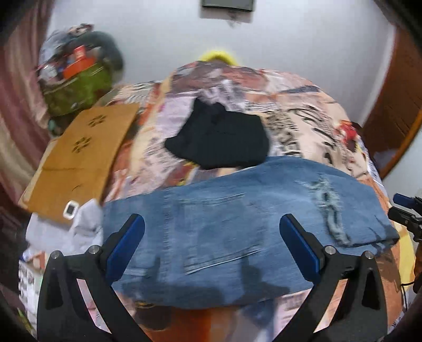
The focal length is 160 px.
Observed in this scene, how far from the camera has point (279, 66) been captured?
1192 mm

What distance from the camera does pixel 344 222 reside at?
17.4 cm

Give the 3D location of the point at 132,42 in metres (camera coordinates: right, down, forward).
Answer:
(-0.680, -1.105, 0.947)

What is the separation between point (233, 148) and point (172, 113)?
222 millimetres

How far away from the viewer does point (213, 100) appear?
54.9 centimetres

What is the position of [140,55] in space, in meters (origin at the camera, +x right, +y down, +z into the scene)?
(-0.628, -1.015, 1.058)

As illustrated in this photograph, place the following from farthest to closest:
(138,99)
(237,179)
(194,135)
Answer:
(138,99) → (194,135) → (237,179)

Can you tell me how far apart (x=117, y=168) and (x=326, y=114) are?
74.7cm

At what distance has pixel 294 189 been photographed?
240 millimetres

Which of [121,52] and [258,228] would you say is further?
[121,52]

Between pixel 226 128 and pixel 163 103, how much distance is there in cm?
24.3

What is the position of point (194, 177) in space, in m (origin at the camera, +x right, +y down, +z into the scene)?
(-0.037, 0.017, 0.362)

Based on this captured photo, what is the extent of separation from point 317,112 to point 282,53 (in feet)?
3.69

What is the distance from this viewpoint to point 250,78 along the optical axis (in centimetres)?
59.3

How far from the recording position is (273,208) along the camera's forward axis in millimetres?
221

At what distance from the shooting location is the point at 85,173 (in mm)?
349

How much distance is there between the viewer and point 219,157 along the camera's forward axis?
1.283 ft

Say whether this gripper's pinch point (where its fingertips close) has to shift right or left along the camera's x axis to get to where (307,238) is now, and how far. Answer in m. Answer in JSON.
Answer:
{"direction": "right", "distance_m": 0.055}

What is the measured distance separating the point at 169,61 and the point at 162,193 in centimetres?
135.8

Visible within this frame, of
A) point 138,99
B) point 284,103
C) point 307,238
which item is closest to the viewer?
point 307,238

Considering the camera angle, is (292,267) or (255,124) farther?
(255,124)

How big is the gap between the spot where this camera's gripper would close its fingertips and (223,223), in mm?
111

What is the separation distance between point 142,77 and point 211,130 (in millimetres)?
1274

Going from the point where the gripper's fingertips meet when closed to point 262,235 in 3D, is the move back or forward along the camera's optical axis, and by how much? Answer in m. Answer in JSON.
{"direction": "forward", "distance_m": 0.067}

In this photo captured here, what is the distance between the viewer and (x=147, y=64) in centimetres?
114.5

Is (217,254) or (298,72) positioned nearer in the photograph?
(217,254)

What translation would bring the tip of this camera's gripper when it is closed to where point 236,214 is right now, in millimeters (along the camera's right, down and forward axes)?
(36, 31, 102)
